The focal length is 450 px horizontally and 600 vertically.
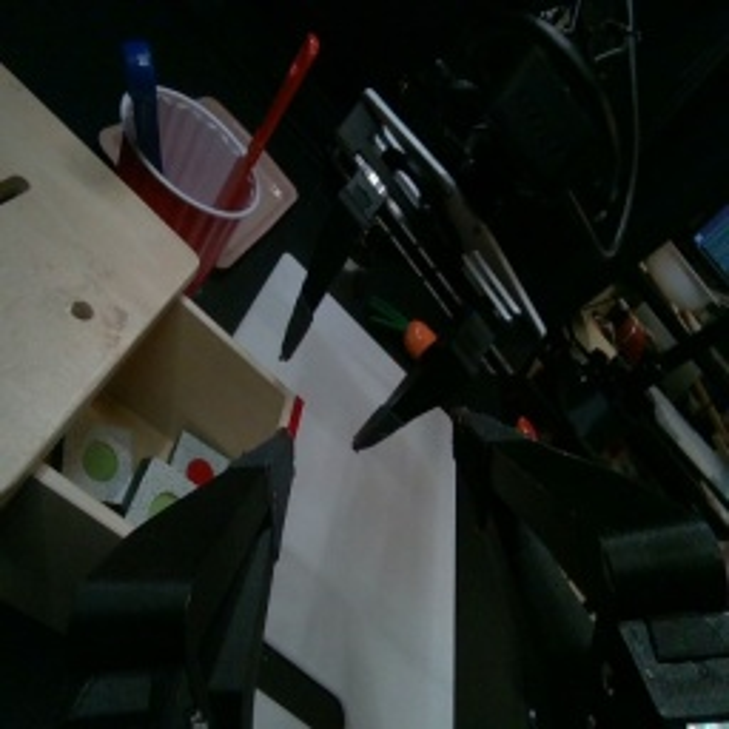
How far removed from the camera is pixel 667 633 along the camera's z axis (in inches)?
2.85

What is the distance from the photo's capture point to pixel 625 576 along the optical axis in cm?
7.3

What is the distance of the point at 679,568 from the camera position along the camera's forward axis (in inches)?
2.89

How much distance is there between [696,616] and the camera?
0.07 metres

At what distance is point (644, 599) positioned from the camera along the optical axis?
0.238 feet

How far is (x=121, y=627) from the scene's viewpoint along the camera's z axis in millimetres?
68
